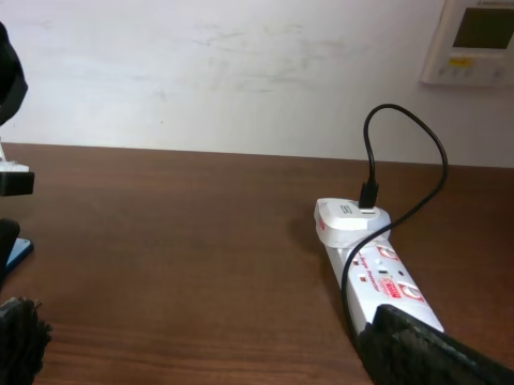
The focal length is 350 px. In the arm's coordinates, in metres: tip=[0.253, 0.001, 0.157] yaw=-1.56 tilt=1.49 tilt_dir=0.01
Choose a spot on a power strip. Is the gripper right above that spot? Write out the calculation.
Power strip: pixel (382, 285)
Where the gripper would land: below the picture
Offset right in the picture ≈ 0.161 m
Offset up in the picture ≈ 0.167 m
Picture right, in the arm's axes = (cos(yaw), sin(yaw)) = (cos(-1.56), sin(-1.56)) = (0.011, -1.000)
Picture up, in the arm's axes = (-sin(yaw), cos(yaw)) = (1.000, 0.011)
Move = offset right · picture right + offset up · picture up = 0.161 · (0.011, -1.000) + 0.167 · (1.000, 0.011) = (0.169, -0.159) m
Target = tip + move = (0.253, 0.001) + (0.169, -0.159) = (0.422, -0.158) m
Length of the move = √(0.169² + (-0.159)²) = 0.232 m
Lined up (within 0.02 m)? 0.232 ≥ 0.02, so no
